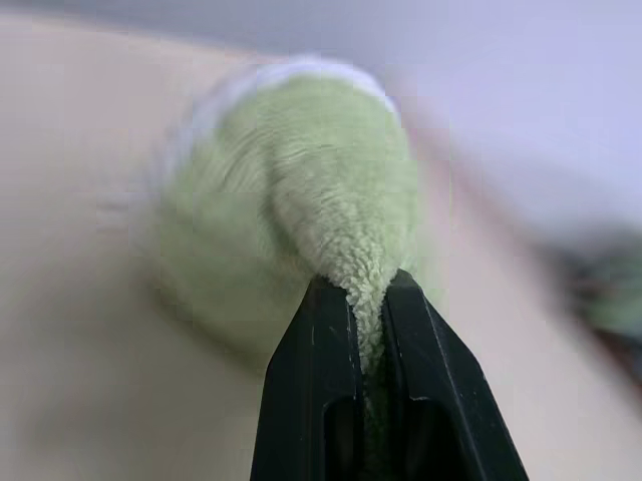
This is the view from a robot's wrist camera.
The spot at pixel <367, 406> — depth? 0.067 metres
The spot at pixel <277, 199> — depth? 0.096 metres
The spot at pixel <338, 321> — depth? 0.070 metres
